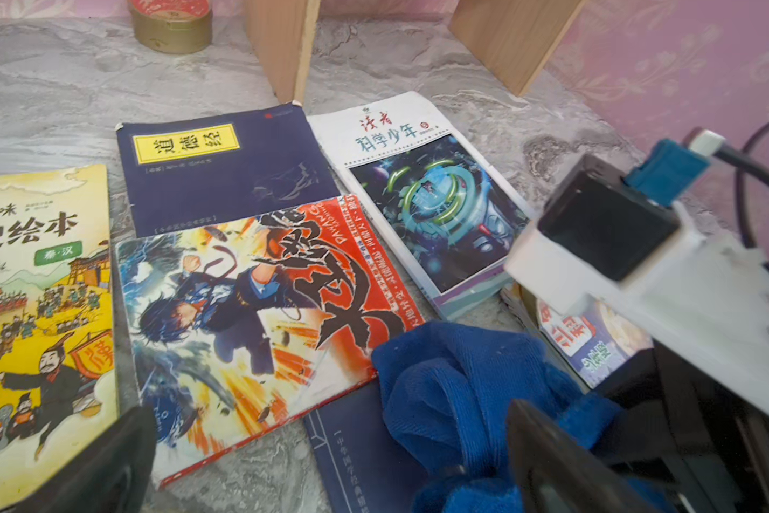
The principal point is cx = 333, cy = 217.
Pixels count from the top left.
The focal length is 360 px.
Assuming the axes x right, y down, z forward, what is the location of the book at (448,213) in centimetres relative to the camera?
(12.4, -0.2, 38.5)
